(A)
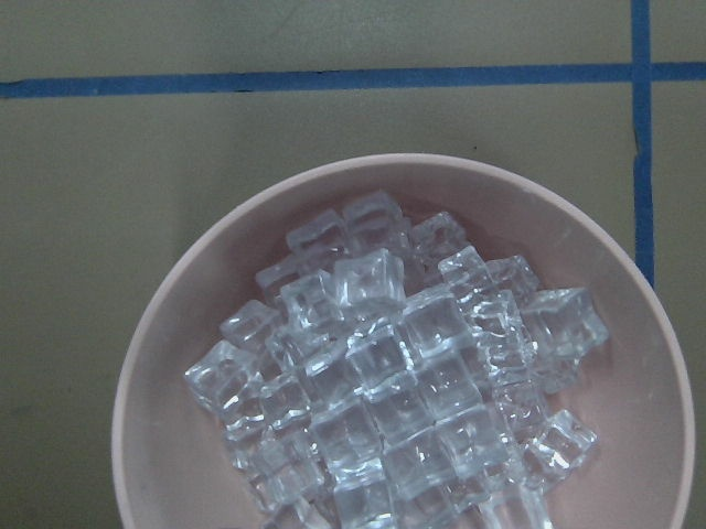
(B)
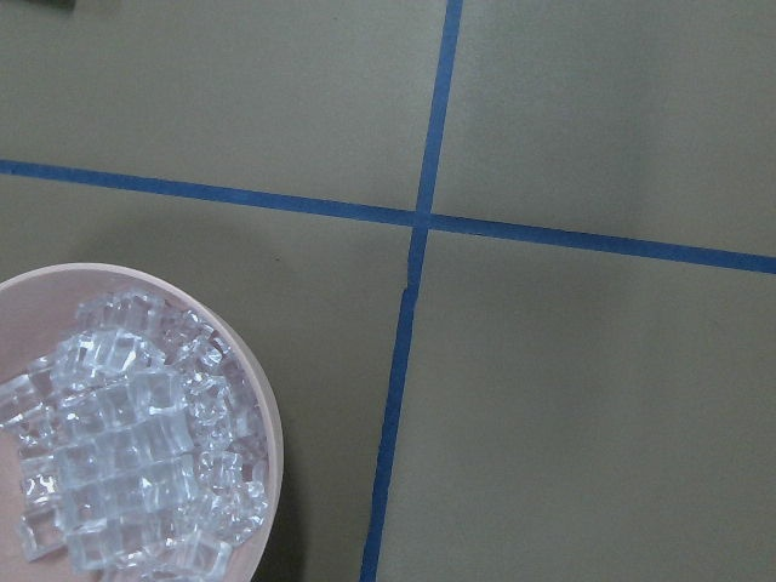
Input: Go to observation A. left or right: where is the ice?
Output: right
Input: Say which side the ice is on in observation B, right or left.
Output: left
